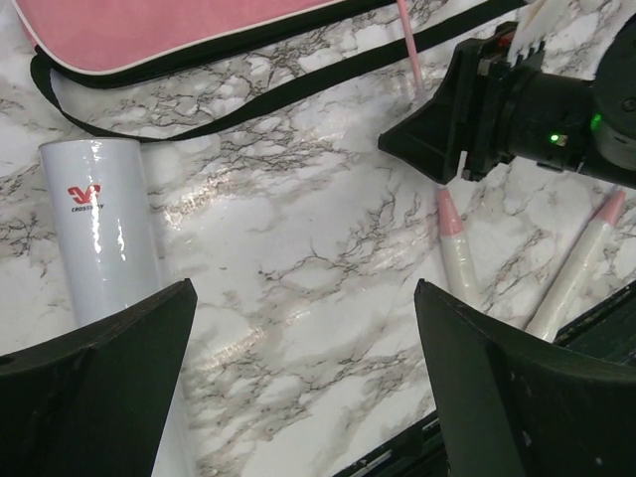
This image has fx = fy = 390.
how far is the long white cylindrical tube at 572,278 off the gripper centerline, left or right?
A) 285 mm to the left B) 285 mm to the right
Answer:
B) 285 mm to the right
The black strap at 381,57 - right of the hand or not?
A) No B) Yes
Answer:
B) Yes
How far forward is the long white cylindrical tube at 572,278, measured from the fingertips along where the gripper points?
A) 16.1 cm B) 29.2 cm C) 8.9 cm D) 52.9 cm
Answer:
A) 16.1 cm
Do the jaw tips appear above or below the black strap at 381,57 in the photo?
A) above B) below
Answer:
B) below
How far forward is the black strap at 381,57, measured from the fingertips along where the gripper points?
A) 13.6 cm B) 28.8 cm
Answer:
B) 28.8 cm
